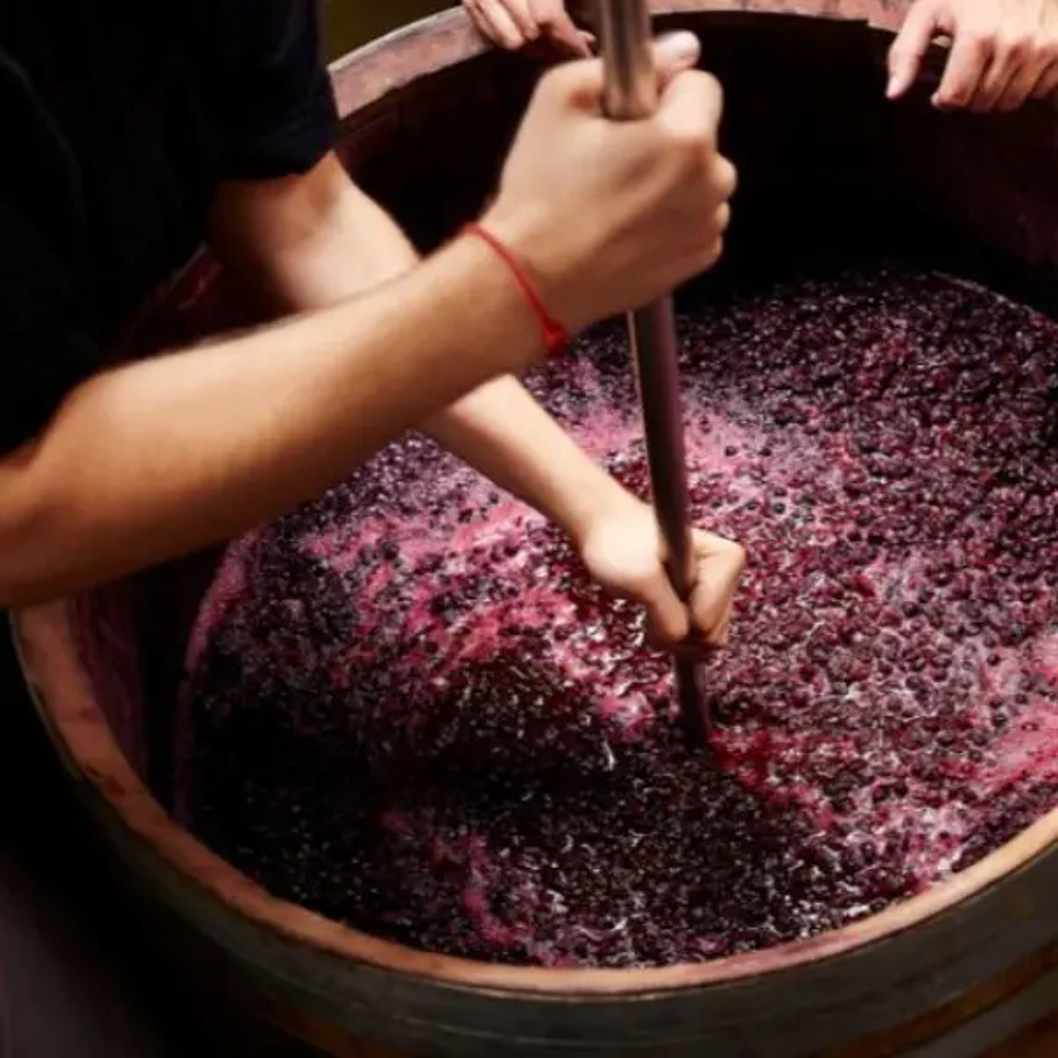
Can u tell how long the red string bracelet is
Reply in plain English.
I'd put the red string bracelet at 0.060 meters.
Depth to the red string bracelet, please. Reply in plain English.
It's roughly 0.991 meters from the lens.
